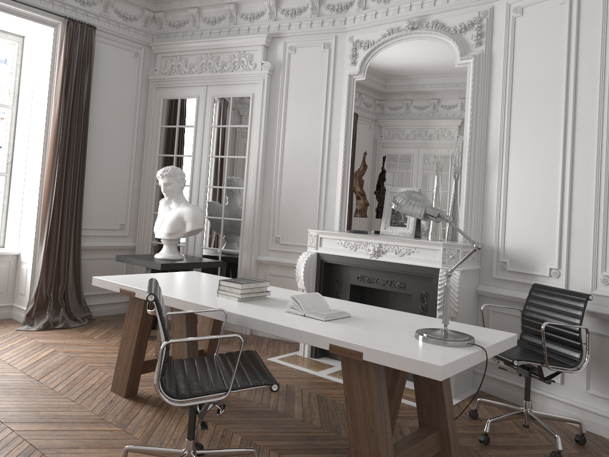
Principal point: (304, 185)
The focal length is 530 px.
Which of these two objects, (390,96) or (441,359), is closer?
(441,359)

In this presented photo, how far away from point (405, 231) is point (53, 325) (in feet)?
11.5

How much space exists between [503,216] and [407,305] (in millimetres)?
1137

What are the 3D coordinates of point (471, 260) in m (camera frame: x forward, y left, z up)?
(4.14, -1.31, -0.59)

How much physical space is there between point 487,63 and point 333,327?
2.80 m

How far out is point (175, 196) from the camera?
5162 millimetres

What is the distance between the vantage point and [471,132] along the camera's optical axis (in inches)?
169

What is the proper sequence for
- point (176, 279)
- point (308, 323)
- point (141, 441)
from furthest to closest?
1. point (176, 279)
2. point (141, 441)
3. point (308, 323)

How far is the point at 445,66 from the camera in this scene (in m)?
4.53

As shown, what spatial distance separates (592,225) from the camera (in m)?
3.54

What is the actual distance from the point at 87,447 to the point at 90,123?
3.80m

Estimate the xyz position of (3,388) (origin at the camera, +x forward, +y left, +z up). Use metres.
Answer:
(3.49, 2.00, -1.34)

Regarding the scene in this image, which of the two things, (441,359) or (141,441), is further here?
(141,441)

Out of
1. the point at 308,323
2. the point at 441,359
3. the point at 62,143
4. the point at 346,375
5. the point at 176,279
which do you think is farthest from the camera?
the point at 62,143

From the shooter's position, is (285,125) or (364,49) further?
(285,125)

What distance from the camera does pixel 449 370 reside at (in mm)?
2068

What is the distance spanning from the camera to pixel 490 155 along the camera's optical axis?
4246mm

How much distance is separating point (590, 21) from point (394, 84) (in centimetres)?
167

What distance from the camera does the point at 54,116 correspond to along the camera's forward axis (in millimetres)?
5303

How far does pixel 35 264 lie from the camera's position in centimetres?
528

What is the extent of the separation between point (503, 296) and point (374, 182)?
151 cm

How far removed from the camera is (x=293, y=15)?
5500 mm

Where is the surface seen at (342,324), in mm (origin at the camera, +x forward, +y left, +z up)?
(2661, -194, -699)
